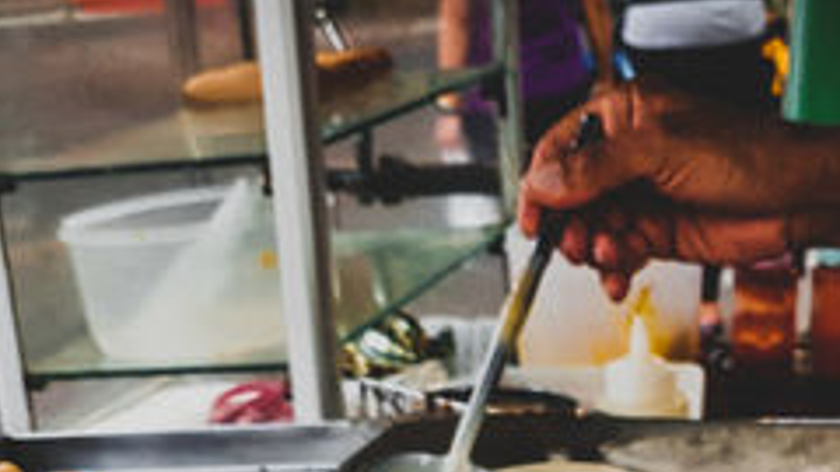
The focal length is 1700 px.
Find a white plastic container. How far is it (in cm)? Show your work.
Pixel: (180, 274)
Edges: (71, 256), (278, 291)
Span in pixels = √((278 - 71)² + (291 - 256)²) = 210 px
Physical span ≈ 17.2 cm
Distance from the camera = focal length × physical span / span in pixels = 1700 × 17.2 / 210 = 139.2 cm
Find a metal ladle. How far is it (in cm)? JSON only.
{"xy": [453, 466], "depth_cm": 100.3}
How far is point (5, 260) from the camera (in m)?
1.33
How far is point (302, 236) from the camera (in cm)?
129.6
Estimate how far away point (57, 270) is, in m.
1.42
